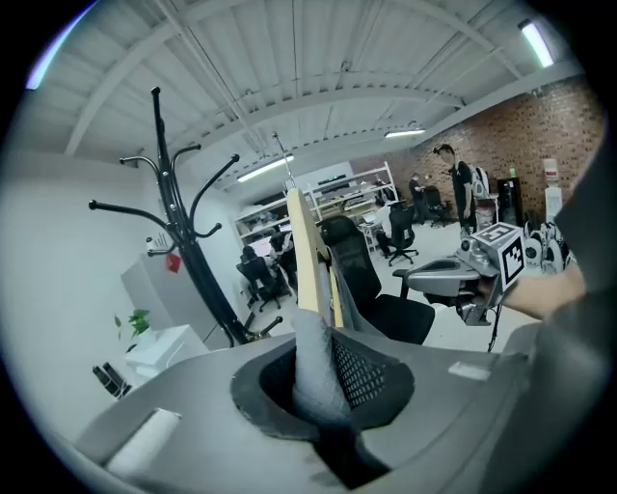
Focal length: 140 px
Camera distance of the spot at pixel column 226, row 129 (feet)? Just the number.
Answer:
4.6
i need the depth for the spot at pixel column 199, row 168
Answer in feet. Just the number.
Answer:
6.6
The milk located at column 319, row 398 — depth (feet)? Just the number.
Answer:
no milk in view
Locate a rack and estimate the distance from the camera (feet).
Answer:
column 178, row 223, 0.8 ft
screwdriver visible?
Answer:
no
